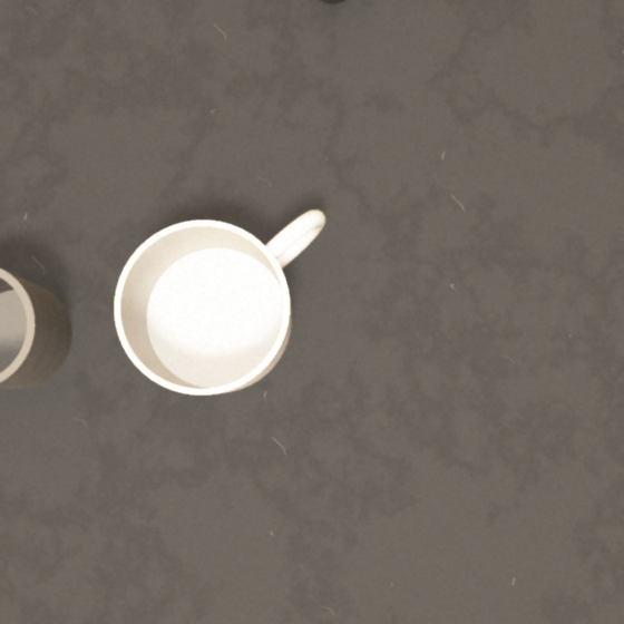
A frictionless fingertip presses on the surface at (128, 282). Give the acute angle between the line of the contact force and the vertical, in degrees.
89°
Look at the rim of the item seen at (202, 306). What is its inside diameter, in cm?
9 centimeters
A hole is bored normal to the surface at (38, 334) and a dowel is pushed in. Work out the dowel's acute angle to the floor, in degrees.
0°
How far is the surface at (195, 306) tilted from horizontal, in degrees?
0°
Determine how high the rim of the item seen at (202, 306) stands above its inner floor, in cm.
7 centimeters
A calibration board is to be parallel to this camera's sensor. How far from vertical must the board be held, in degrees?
85°
